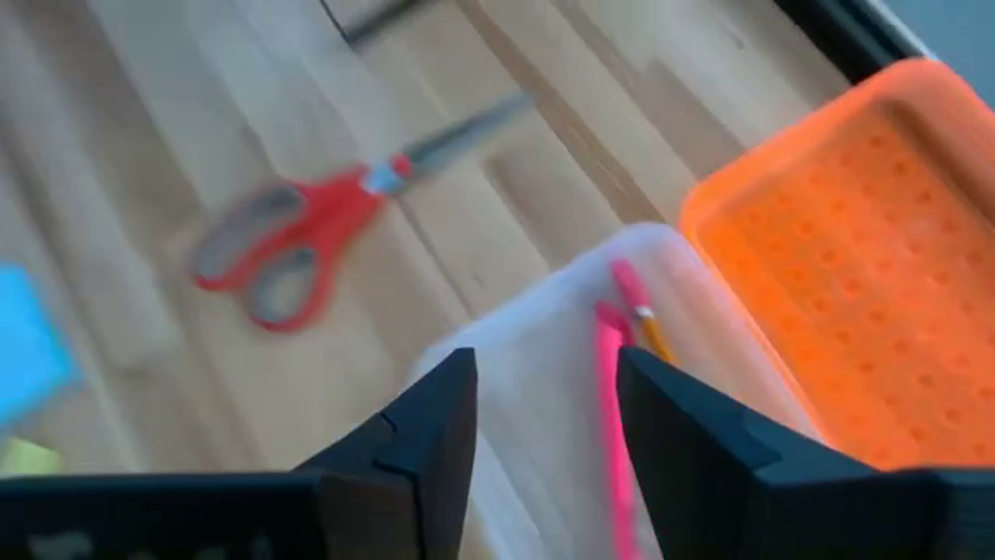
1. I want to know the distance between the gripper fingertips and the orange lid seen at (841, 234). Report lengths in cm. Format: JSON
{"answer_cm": 21.0}
